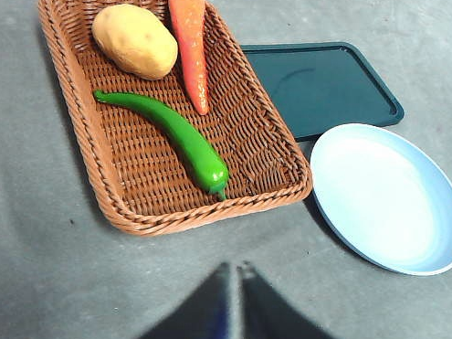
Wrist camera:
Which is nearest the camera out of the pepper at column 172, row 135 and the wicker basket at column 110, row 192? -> The wicker basket is nearer.
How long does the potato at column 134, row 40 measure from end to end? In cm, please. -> It measures roughly 8.9cm.
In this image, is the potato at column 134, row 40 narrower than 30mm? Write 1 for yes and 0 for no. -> 0
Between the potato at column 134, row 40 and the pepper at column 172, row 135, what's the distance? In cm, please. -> It's about 10.4cm.
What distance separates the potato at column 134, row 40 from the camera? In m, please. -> Looks like 0.413m.
